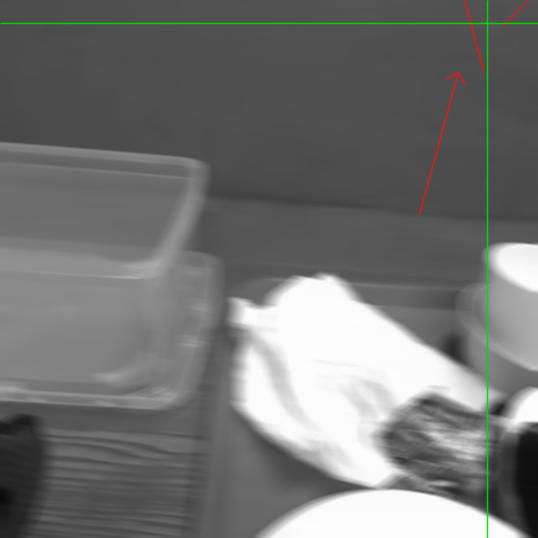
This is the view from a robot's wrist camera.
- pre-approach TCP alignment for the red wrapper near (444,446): right 89 mm and down 130 mm
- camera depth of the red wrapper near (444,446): 263 mm
